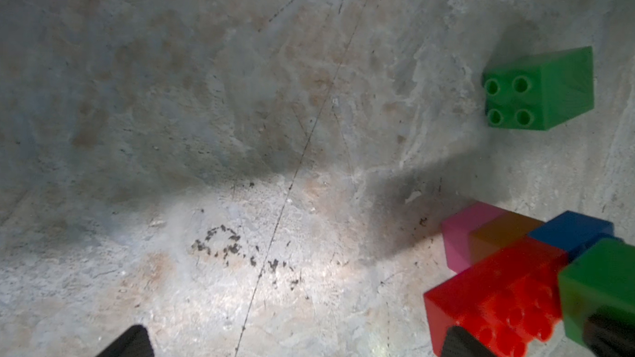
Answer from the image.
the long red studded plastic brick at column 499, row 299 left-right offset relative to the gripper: 83mm right
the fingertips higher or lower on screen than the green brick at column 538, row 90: lower
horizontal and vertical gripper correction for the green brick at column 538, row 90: 123mm right / 47mm up
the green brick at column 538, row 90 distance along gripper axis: 91mm
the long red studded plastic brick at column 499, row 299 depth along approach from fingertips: 26mm
